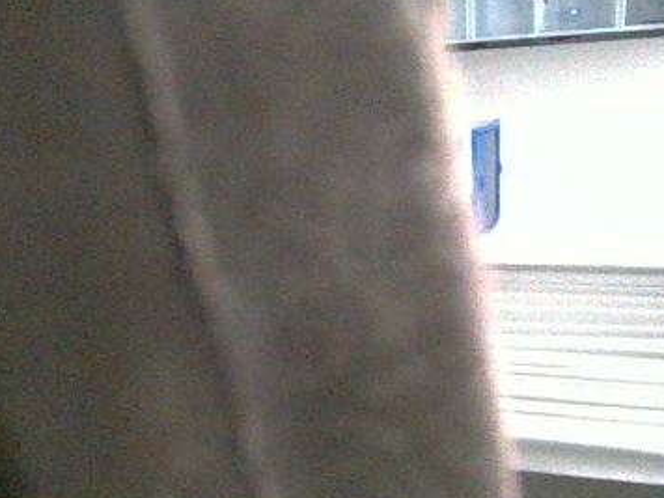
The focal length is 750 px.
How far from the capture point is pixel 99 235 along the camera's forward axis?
59 millimetres

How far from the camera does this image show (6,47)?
5.5cm

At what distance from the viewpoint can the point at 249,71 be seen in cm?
5.7

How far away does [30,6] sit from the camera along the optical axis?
2.18 inches

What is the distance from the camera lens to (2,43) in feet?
0.181

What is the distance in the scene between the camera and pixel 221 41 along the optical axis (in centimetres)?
5.7

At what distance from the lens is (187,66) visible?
0.057 m

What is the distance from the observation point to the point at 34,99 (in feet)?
0.184
